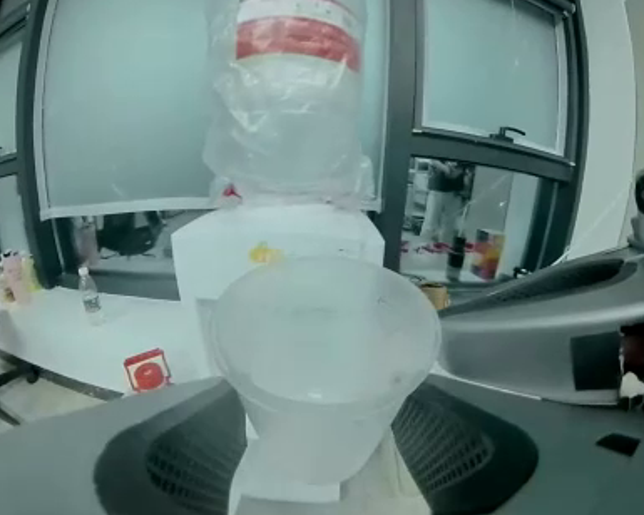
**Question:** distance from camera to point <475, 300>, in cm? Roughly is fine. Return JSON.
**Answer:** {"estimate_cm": 10}

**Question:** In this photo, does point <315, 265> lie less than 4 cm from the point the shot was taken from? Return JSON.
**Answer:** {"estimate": false}

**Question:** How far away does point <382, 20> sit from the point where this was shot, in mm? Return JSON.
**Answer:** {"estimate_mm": 689}

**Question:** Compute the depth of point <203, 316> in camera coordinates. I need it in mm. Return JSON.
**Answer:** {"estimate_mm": 361}

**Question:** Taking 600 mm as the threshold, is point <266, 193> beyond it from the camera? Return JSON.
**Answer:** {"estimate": false}

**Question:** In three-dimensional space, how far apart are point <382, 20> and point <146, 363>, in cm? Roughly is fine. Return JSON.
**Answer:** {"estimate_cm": 126}

